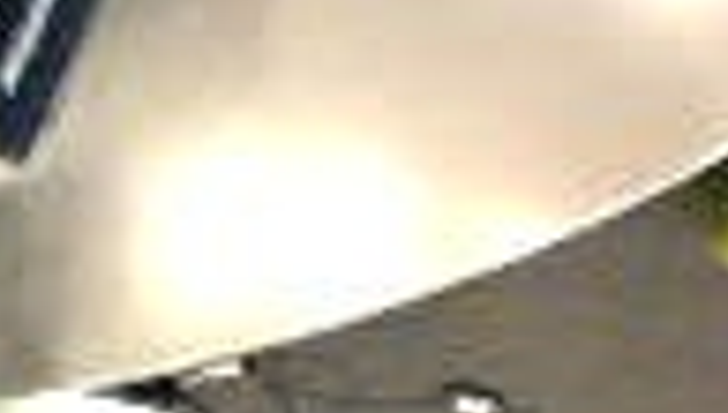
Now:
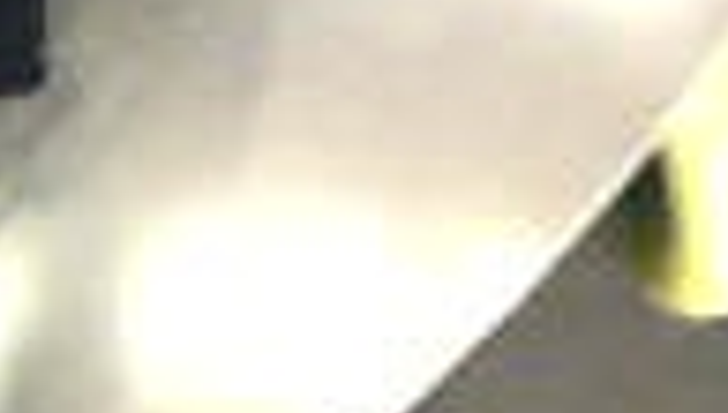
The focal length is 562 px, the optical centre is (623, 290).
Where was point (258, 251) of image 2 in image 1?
out of view
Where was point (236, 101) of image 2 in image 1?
out of view
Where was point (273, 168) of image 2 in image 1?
out of view
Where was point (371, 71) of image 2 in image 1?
out of view
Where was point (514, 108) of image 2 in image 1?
out of view
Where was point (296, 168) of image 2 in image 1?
out of view
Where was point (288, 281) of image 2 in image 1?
out of view
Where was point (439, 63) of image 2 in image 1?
out of view
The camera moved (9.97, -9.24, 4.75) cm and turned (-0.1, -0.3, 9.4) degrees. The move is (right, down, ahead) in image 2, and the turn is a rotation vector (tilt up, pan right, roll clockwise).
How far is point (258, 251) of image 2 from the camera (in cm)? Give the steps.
Match in image 1: out of view, so can't triangulate
Depth by eye ≈ 11.0 cm
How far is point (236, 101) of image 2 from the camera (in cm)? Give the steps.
Match in image 1: out of view, so can't triangulate
Depth by eye ≈ 9.3 cm
